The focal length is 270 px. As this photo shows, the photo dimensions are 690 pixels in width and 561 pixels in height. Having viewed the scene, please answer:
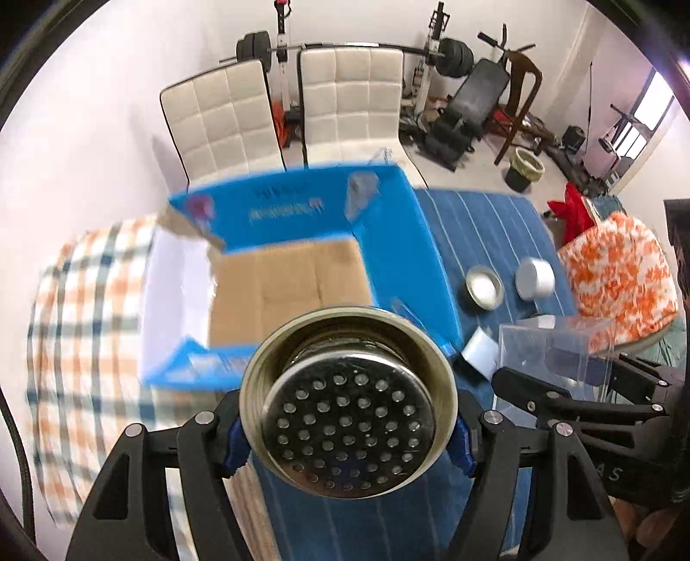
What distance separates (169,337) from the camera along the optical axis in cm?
26.8

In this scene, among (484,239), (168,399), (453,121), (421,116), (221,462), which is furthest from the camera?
(421,116)

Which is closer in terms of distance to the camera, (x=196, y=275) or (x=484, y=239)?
(x=196, y=275)

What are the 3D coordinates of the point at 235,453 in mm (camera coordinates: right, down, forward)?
(-37, 53, 70)

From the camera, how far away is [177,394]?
0.31m

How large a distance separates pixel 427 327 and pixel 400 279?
0.07 meters

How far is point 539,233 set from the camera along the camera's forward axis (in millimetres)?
448

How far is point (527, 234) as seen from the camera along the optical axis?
44.2 centimetres

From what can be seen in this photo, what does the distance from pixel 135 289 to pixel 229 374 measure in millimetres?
297

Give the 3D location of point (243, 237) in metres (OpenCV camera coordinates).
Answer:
(-0.155, -0.083, 0.369)

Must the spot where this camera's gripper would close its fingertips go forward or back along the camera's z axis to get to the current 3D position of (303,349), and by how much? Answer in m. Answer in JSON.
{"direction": "back", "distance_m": 0.043}

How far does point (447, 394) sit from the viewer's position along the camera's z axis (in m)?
0.08

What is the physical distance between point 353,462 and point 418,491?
0.31m

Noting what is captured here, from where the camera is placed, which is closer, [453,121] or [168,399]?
[168,399]

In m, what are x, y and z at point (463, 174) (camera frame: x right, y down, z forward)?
(0.766, -0.777, 1.495)

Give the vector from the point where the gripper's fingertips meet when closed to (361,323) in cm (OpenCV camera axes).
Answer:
(0.5, -2.5, -4.0)

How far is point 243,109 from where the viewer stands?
70.8 centimetres

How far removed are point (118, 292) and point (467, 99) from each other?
1.90 meters

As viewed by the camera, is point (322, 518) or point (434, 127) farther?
point (434, 127)

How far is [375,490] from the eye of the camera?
71 millimetres

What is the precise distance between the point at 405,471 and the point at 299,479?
0.04 m

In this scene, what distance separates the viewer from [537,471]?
0.06 m

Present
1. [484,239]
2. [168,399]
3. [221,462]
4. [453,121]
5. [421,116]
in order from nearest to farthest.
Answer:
[221,462] < [168,399] < [484,239] < [453,121] < [421,116]

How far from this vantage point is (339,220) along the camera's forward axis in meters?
0.38

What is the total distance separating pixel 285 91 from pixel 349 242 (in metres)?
1.66

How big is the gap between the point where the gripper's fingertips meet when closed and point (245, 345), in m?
0.25

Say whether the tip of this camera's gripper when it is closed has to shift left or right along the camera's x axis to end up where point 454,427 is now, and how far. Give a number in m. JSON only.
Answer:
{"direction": "right", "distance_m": 0.039}
